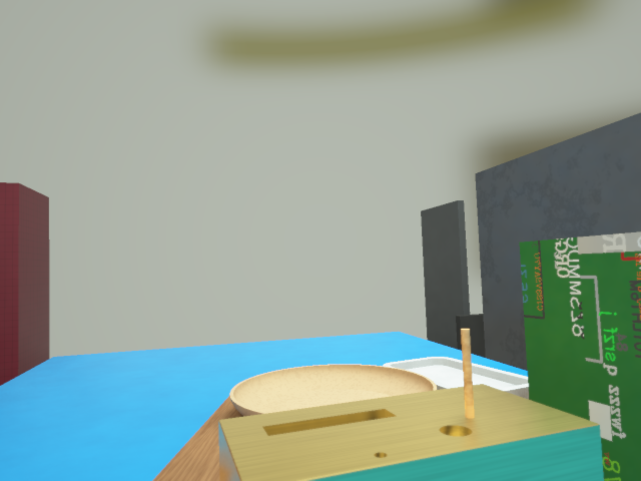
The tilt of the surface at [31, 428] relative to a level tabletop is 0 degrees.
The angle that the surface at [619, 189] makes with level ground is 90 degrees.
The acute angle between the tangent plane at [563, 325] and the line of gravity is 0 degrees.
